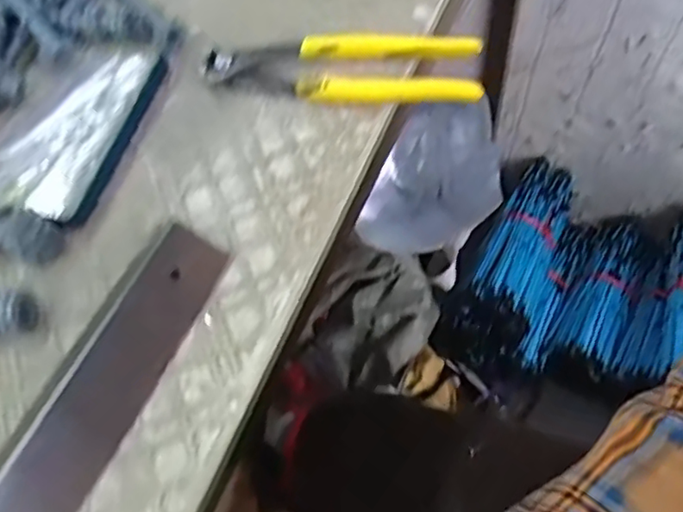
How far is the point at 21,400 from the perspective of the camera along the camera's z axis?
30.4 centimetres

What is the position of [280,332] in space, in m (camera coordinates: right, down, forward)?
(-0.030, 0.038, 0.306)

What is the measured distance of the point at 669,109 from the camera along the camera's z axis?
84.9 centimetres

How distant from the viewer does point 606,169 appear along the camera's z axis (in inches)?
39.23

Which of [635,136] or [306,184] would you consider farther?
[635,136]

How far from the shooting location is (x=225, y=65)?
37.8cm

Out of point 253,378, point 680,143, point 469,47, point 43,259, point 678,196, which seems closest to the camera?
point 253,378

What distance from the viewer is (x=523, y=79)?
0.92 metres

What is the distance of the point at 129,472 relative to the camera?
0.28m

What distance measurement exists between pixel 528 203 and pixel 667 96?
0.830 feet

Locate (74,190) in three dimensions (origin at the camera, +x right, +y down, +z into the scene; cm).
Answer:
(-15.0, -3.7, 35.1)

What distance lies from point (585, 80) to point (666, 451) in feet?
2.43

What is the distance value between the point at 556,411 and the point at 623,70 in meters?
0.56

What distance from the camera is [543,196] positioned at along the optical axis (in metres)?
1.00

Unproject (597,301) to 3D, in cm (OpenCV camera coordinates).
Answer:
(41.9, 7.4, 98.7)

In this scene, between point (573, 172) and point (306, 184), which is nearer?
point (306, 184)

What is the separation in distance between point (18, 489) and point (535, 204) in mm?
868

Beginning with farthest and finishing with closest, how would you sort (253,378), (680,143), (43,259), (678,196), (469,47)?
(678,196)
(680,143)
(469,47)
(43,259)
(253,378)

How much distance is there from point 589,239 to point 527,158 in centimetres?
18.3

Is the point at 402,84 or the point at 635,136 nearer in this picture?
the point at 402,84

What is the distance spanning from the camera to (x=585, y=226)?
3.668ft

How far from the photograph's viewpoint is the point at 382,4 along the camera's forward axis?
409 millimetres

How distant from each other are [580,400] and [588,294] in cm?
18.4
